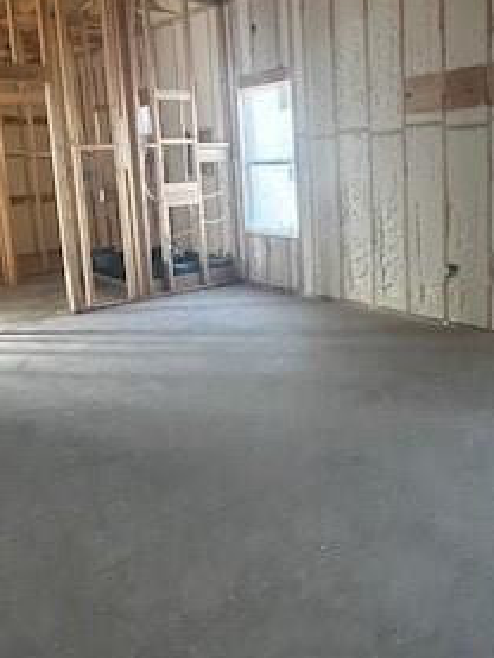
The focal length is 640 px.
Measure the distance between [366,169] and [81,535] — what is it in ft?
12.5

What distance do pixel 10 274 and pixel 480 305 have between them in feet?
18.6

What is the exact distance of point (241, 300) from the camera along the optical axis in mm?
6263

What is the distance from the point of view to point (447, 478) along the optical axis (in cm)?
255

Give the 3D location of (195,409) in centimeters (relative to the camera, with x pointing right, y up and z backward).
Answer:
(-23, -40, -357)

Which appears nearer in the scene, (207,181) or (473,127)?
(473,127)

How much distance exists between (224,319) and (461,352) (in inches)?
84.8

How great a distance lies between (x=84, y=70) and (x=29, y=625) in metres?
8.05

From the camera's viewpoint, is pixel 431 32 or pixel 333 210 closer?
pixel 431 32

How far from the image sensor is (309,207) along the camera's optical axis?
5961 millimetres

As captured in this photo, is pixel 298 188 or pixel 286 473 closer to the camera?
pixel 286 473

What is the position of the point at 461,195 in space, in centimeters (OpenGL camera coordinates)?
(162, 100, -446)

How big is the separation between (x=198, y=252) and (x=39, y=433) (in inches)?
153

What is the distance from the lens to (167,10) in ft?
22.7

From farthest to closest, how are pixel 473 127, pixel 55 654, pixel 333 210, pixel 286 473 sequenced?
1. pixel 333 210
2. pixel 473 127
3. pixel 286 473
4. pixel 55 654

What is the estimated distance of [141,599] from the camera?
2.09 metres

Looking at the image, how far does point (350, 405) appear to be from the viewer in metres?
3.40

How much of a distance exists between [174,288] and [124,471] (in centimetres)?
406

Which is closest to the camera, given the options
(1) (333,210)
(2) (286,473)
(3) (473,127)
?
(2) (286,473)

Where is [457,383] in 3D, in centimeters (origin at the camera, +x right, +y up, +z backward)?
(123, -30, -357)

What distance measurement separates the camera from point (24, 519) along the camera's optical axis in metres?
2.65

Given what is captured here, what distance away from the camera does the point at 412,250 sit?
500 centimetres

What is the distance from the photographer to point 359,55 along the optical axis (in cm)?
501
